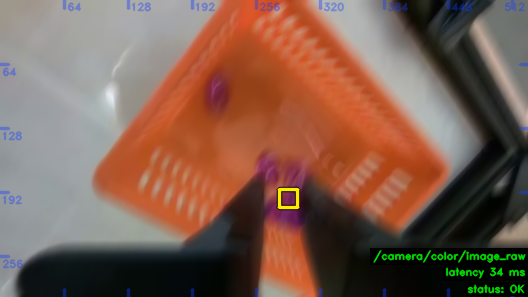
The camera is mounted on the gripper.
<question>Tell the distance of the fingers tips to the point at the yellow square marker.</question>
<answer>It measures 86 millimetres.</answer>
